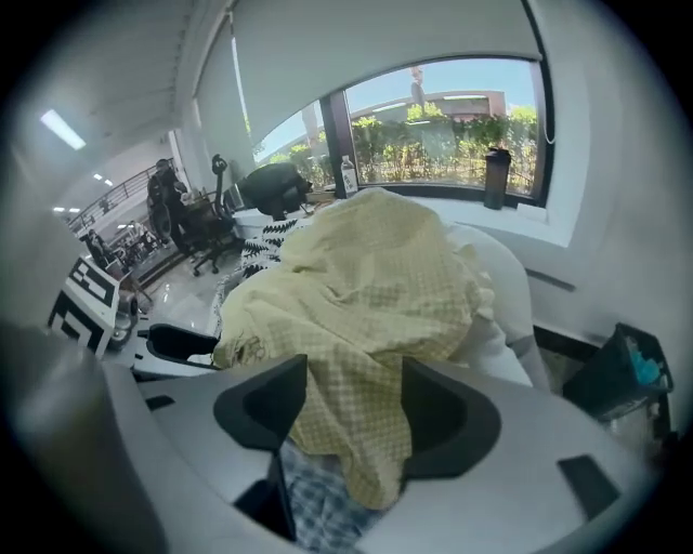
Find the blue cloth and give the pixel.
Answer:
[315, 509]

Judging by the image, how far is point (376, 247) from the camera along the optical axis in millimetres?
177

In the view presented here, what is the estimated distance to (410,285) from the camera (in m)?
0.14

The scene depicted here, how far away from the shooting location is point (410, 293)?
13.4 cm

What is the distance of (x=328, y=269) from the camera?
179 millimetres

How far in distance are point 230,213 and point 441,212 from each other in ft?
6.32

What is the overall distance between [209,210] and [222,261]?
62.2 cm

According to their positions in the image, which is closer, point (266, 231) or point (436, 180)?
point (266, 231)

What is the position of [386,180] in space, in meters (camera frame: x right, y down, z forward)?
(0.165, -0.486, 0.743)

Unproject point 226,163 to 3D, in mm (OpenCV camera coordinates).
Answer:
(-1310, -1178, 1250)

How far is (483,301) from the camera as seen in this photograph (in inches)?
6.69

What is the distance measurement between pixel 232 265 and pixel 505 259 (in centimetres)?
181.2

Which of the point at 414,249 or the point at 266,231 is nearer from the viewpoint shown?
the point at 414,249

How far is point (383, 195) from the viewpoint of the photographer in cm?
18.1

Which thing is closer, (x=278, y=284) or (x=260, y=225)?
(x=278, y=284)

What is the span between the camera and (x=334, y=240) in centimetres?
19.3

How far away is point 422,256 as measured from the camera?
0.483 ft

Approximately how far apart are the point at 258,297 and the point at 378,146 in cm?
85.8
